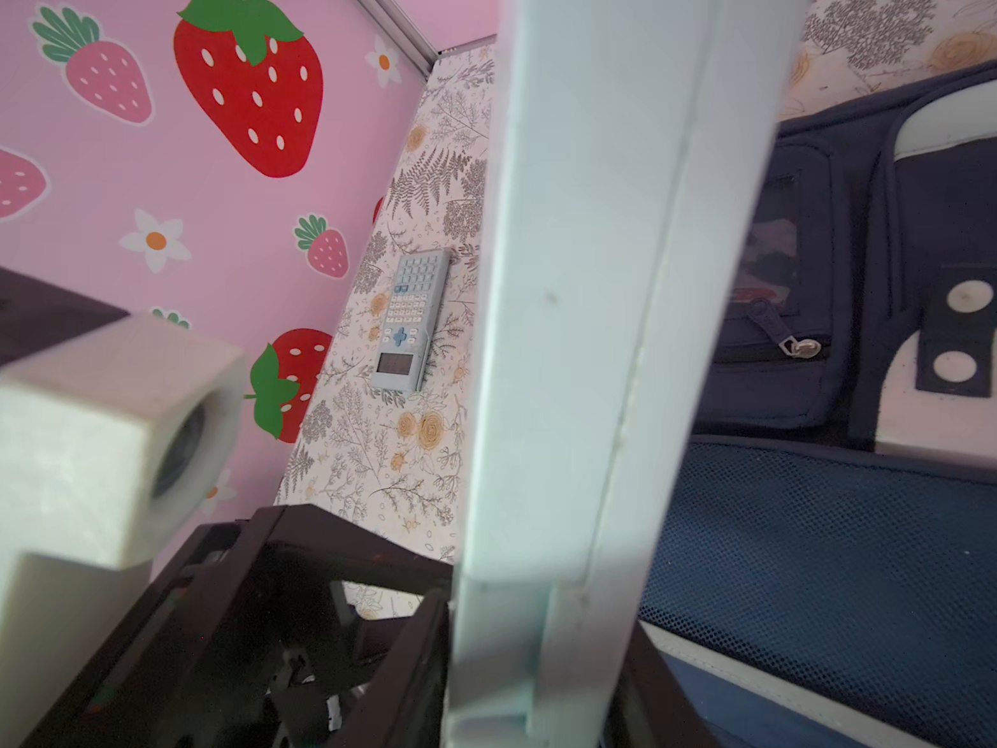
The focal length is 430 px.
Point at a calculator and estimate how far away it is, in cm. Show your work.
Location: (409, 322)
Edge pixels: (392, 390), (425, 251)
Span in the image = sqrt((425 - 392)^2 + (390 - 251)^2) = 143 px
Real span: about 16.1 cm
Depth = focal length * real span / span in the image = 430 * 16.1 / 143 = 48.4 cm
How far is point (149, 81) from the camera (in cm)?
46.6
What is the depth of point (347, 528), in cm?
12.3
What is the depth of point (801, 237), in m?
0.252
